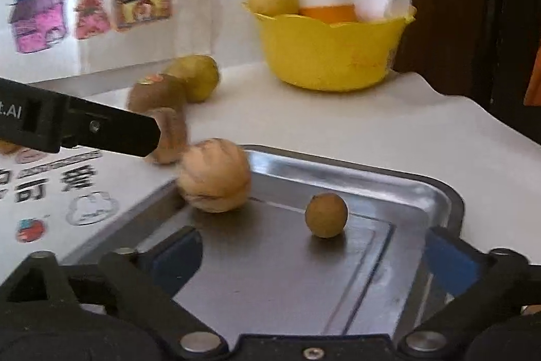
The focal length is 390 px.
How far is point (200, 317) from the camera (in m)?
0.179
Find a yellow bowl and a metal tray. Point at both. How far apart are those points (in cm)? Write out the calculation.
Yellow bowl: pixel (310, 53), depth ≈ 41.7 cm
Metal tray: pixel (268, 277), depth ≈ 20.9 cm
Offset in the image plane ≈ 17.3 cm
Depth offset = 41.7 - 20.9 = 20.8 cm
Total distance = √(offset in the image plane² + depth offset²) = √(17.3² + 20.8²) = 27.1 cm
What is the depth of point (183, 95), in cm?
38.3
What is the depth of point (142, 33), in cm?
44.8
